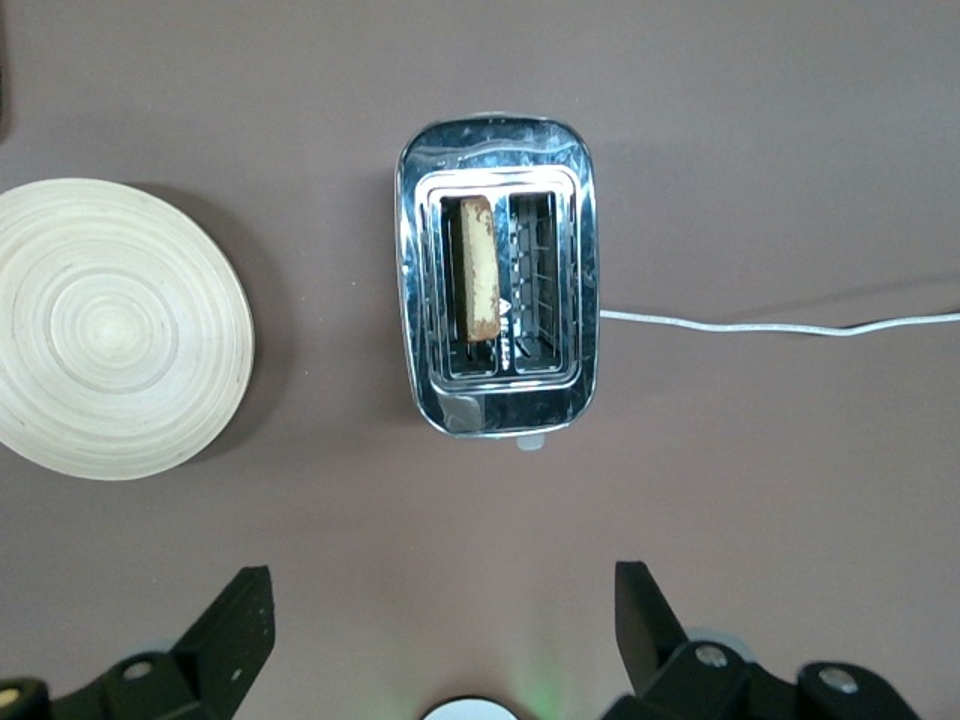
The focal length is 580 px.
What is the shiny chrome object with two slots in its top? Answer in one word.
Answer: Toaster
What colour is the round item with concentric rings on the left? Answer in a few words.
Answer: Cream or off-white
Is the toaster at (495,300) less than 10 centimeters from the gripper's fingertips? (Y/N)
Answer: N
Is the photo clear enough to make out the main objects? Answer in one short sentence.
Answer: Yes, the main objects are clear and evenly lit, with soft shadows.
